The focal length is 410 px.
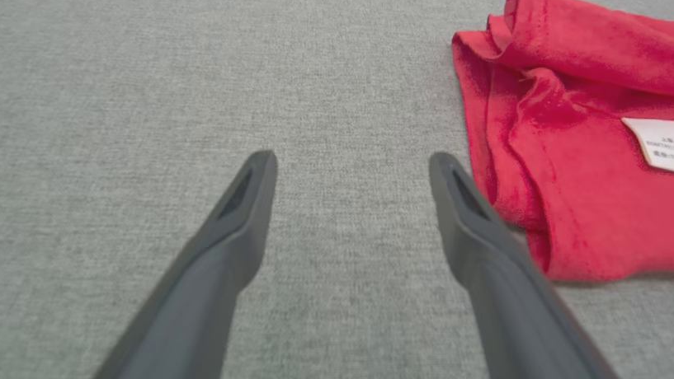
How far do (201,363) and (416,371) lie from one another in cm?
6.7

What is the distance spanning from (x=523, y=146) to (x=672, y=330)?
7.5cm

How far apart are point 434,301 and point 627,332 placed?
6.0cm

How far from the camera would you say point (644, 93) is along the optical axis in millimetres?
166

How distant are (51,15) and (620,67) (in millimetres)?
287

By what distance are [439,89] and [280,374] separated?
13.5 cm

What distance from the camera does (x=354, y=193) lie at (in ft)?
0.485

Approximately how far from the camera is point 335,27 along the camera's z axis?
0.218 m

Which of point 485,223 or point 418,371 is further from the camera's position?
point 418,371

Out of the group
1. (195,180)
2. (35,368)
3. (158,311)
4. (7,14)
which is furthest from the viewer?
(7,14)

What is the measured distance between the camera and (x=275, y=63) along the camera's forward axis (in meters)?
0.193

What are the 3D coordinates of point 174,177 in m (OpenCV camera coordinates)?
(-0.058, -0.005, 0.150)

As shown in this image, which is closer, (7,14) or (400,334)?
(400,334)

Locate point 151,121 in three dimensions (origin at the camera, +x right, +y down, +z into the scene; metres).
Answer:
(-0.075, -0.028, 0.167)

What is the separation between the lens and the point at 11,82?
18.0 centimetres

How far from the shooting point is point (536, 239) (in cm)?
13.4

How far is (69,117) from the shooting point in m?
0.167

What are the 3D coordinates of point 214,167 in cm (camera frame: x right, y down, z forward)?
(-4.5, -0.8, 15.3)

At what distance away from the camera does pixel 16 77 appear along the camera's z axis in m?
0.183

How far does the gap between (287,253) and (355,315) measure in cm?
2.9

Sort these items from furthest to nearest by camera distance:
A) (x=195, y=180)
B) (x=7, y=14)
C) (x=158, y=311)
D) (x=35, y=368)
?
(x=7, y=14) → (x=195, y=180) → (x=35, y=368) → (x=158, y=311)

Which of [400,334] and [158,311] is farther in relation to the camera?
[400,334]

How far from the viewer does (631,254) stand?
12.6 centimetres
